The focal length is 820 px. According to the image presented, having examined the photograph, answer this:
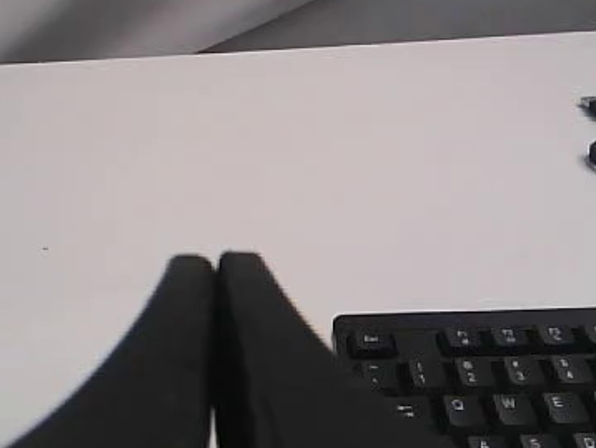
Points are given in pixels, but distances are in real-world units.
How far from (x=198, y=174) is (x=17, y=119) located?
0.142 metres

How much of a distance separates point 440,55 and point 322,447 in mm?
563

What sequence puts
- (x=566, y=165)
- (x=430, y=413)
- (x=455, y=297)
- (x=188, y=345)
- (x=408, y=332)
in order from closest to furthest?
(x=188, y=345) → (x=430, y=413) → (x=408, y=332) → (x=455, y=297) → (x=566, y=165)

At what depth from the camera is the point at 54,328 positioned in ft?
1.313

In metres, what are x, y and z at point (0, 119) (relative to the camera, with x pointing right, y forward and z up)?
(-0.202, 0.537, 0.070)

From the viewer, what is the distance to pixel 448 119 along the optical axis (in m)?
0.542

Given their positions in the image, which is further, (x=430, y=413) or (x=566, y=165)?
(x=566, y=165)

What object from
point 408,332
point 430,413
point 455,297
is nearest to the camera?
point 430,413

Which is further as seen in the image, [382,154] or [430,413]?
[382,154]

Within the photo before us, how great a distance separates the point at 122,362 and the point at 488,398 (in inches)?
11.21

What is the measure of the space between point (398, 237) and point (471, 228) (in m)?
0.040

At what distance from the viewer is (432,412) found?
0.324m

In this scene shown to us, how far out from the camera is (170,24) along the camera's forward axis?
79.0 cm

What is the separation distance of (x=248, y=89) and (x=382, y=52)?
0.356ft

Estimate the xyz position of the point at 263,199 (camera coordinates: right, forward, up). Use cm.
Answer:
(-2.0, 48.0, 1.4)

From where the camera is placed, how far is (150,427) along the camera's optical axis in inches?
2.80

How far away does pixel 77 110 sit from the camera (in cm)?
54.7

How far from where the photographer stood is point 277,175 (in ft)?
1.627

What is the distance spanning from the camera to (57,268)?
0.432 m

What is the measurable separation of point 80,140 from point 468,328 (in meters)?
0.278

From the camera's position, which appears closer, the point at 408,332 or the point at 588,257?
the point at 408,332

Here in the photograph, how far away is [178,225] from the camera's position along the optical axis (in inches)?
18.20

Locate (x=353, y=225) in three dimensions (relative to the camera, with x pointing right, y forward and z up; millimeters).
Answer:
(31, 463, -1)
